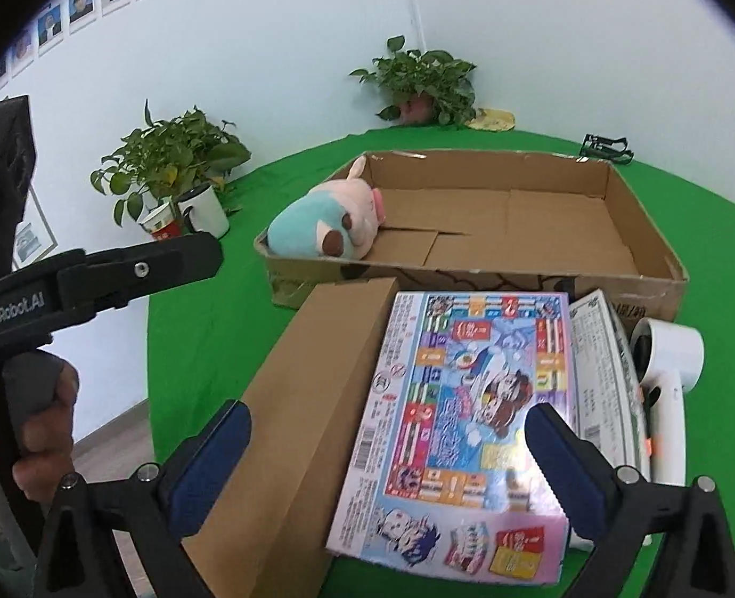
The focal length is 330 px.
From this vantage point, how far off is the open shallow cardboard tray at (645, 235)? 256 mm
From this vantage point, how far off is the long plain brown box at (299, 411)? 178 mm
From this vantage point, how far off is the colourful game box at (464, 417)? 167 mm
